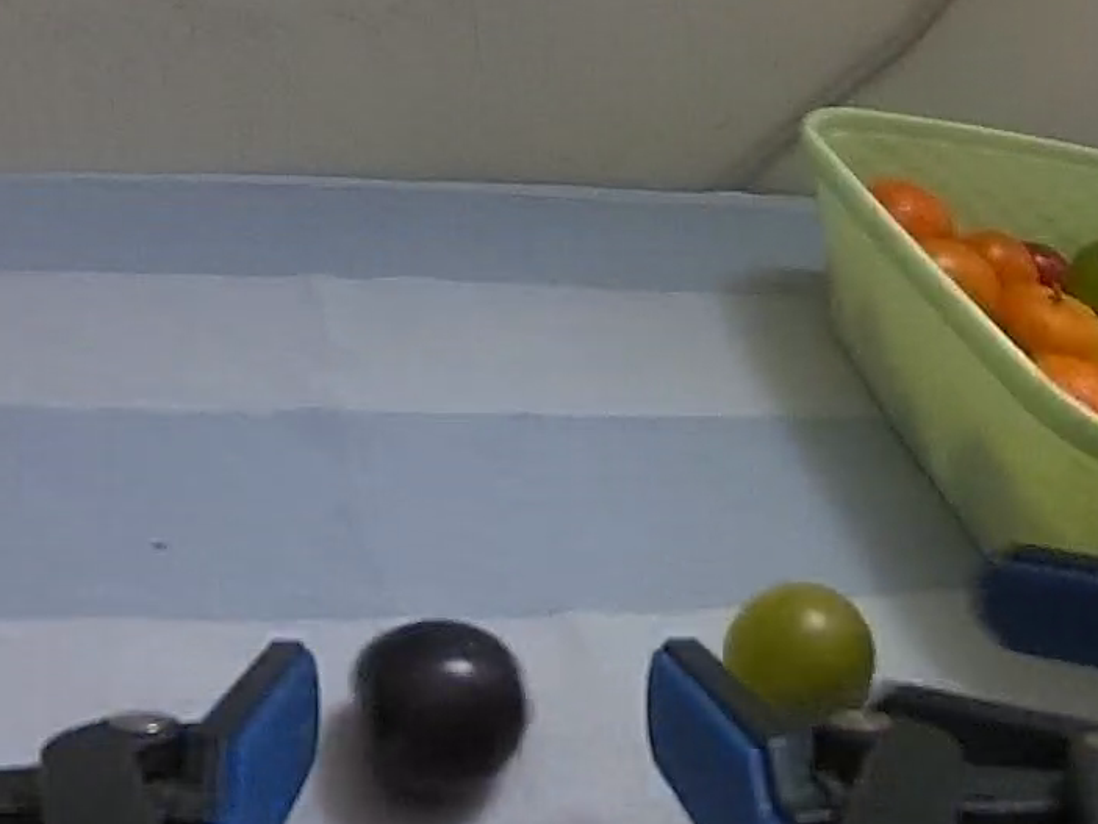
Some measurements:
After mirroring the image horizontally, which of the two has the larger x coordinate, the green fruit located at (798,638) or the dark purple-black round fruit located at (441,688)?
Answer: The dark purple-black round fruit.
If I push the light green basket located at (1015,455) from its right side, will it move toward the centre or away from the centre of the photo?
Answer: Toward the centre.
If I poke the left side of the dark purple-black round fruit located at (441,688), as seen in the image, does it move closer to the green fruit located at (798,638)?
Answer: Yes.
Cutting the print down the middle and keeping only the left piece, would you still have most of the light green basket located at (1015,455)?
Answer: No.
